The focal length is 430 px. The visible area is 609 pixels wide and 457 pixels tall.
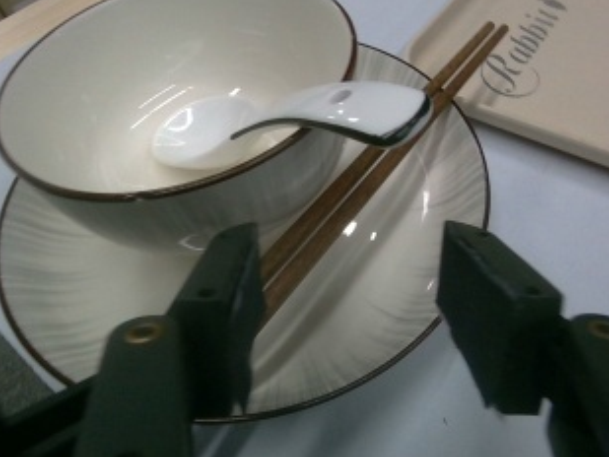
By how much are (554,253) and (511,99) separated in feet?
0.292

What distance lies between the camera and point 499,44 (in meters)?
0.240

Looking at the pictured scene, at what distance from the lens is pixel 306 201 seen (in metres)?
0.139

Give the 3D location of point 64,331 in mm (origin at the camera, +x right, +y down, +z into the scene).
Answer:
(-81, 35, 144)

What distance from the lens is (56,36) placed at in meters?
0.156

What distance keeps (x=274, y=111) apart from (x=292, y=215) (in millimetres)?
37

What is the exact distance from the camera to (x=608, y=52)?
9.03 inches

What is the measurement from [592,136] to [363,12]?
0.507 ft

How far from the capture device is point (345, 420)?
13.9 cm

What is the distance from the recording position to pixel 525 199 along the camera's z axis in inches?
7.15

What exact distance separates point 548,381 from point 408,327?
0.065 meters

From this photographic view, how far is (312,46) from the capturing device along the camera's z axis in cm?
15.7

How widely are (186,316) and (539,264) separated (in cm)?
14.4

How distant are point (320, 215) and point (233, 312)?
74mm

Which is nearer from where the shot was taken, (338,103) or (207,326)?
(207,326)

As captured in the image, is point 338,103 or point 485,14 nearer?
point 338,103

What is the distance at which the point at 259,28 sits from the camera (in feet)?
0.562

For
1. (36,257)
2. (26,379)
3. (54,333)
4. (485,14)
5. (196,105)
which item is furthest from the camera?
(26,379)

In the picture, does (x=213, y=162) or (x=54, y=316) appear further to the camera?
(x=213, y=162)

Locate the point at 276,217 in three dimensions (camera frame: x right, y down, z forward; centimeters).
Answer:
(-0.8, -0.3, 13.1)

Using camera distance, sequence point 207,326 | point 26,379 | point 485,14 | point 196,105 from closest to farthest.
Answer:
point 207,326
point 196,105
point 485,14
point 26,379

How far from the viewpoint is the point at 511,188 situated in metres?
0.186

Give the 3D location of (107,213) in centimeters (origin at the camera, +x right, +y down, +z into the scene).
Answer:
(-5.1, -0.4, 11.1)
